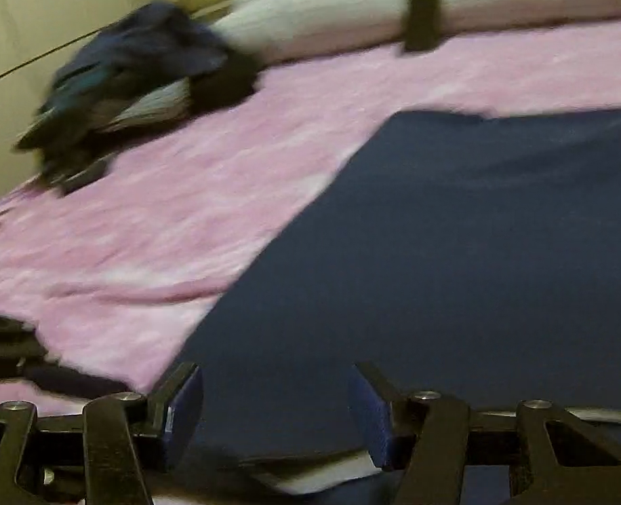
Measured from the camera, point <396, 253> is 324 mm away.
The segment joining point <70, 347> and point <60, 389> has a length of 116 mm.
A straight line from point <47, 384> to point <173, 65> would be 690 mm long.
